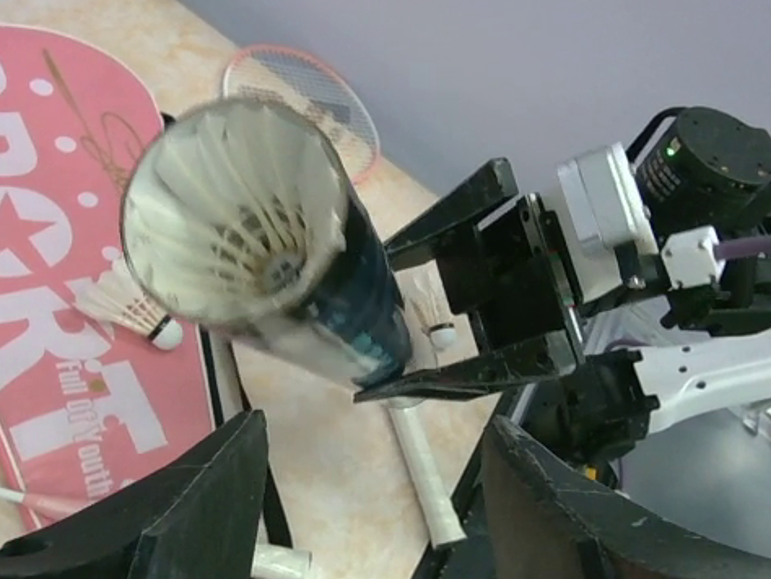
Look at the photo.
Is the gripper to the left of the white feather shuttlecock at pixel (236,194) in the image? Answer in JSON. -> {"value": false}
In the direction the fingers point, how far is the white feather shuttlecock at pixel (236,194) ahead of the jaws? Measure in cm. Answer in JSON. -> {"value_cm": 7.5}
